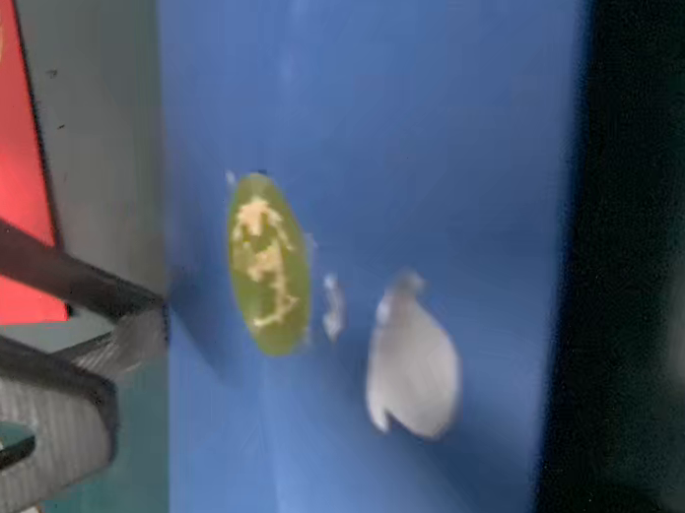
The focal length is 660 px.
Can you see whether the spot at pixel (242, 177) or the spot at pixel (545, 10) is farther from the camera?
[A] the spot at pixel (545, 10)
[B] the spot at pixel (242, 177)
B
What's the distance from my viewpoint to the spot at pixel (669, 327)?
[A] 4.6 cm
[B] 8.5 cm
B
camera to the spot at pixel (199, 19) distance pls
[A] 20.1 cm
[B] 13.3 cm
B
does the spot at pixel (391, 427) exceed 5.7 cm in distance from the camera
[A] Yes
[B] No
A
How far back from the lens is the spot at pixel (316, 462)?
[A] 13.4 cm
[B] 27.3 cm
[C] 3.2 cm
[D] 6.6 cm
A
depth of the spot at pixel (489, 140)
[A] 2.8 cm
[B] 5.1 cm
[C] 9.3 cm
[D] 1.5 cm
C
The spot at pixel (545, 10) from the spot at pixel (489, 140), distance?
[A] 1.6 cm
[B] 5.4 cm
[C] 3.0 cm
A
